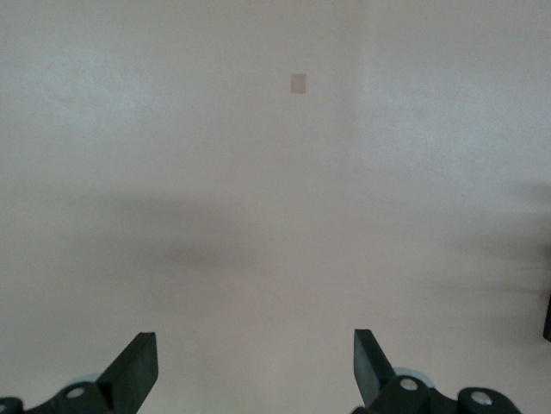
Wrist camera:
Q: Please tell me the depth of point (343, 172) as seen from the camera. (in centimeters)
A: 54.6 cm
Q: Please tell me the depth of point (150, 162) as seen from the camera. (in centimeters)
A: 56.1 cm
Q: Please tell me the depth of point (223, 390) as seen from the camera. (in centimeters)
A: 62.1 cm
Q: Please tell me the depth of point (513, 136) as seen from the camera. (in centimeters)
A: 52.2 cm
